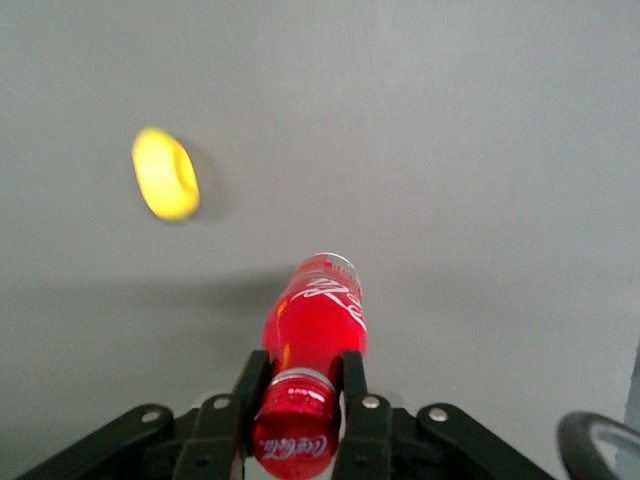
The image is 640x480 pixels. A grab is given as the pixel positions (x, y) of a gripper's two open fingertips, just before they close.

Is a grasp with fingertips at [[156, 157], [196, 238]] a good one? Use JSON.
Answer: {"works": false, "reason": "finger_hits_object"}

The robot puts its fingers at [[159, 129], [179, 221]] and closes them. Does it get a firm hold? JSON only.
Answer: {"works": true}

